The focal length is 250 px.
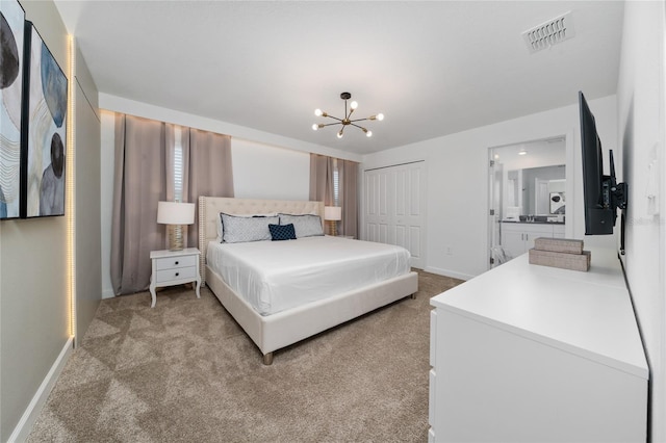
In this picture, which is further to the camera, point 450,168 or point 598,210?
point 450,168

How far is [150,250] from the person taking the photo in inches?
129

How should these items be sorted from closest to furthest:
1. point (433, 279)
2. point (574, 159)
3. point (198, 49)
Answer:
1. point (198, 49)
2. point (574, 159)
3. point (433, 279)

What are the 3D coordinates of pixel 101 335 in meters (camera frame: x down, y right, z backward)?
(0.96, -1.96, -2.15)

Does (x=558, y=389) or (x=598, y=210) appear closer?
(x=558, y=389)

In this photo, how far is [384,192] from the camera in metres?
5.29

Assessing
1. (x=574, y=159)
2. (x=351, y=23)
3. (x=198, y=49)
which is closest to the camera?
(x=351, y=23)

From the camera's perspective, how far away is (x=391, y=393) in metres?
1.53

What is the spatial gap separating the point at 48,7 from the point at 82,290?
199cm

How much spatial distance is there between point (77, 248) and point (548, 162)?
270 inches

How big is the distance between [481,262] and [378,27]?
345cm

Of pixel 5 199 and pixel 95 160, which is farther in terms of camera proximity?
pixel 95 160

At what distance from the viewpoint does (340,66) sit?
2244mm

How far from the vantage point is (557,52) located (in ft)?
6.69

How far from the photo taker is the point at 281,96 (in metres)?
2.85

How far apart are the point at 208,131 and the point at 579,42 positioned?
13.2 feet

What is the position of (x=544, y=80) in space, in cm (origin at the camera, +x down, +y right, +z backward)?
(-137, 206, -247)

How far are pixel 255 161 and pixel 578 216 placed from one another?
447 centimetres

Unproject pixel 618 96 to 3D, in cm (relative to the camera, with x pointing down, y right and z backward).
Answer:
(-113, 257, -229)

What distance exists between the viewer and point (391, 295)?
8.88 feet

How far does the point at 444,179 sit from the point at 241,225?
3309 mm

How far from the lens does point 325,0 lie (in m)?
1.58

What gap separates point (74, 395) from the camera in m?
1.47
